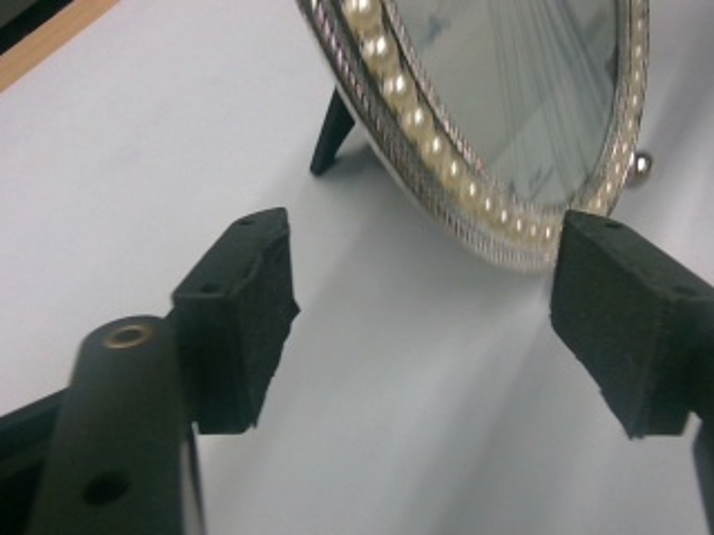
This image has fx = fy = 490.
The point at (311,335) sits 17.7 centimetres from the camera.
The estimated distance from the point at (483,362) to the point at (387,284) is 4.6 centimetres.
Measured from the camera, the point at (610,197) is 16.0 centimetres away.
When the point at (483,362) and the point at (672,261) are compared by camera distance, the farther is the point at (483,362).
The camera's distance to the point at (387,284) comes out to 18.1 centimetres.
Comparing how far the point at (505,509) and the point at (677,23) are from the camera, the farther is the point at (677,23).
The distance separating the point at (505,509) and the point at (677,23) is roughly 23.7 centimetres.
